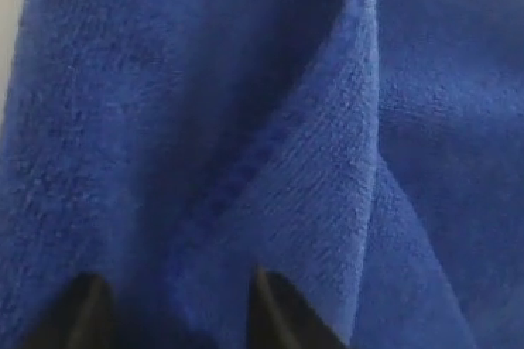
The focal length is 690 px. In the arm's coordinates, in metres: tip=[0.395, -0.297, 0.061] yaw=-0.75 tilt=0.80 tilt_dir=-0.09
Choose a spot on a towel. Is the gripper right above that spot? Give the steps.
Towel: at (187, 43)
Where the gripper would land: (167, 320)
Gap right in the picture: about 0.005 m
Gap up in the picture: about 0.051 m
Picture right, in the arm's axes = (cos(yaw), sin(yaw)) = (cos(-0.75), sin(-0.75)) = (0.732, -0.682)
Picture up, in the arm's axes = (-sin(yaw), cos(yaw)) = (0.682, 0.732)
Move = gap right * picture right + gap up * picture up = 0.005 * (0.732, -0.682) + 0.051 * (0.682, 0.732) = (0.038, 0.034) m
Target = tip + move = (0.395, -0.297) + (0.038, 0.034) = (0.433, -0.263) m
Length of the move = sqrt(0.038^2 + 0.034^2) = 0.051 m
Lined up (within 0.02 m)? 0.051 >= 0.02, so no
